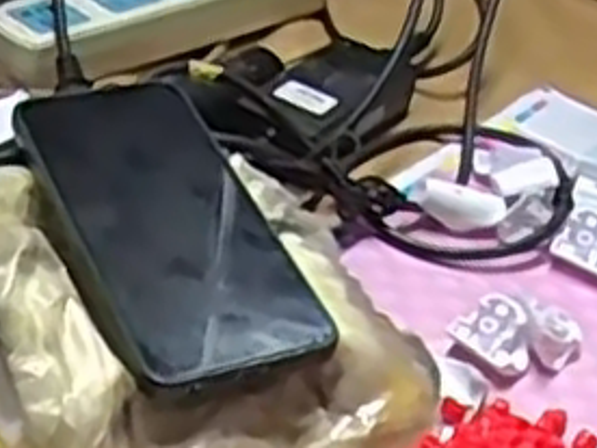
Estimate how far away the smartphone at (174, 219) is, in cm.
52.5
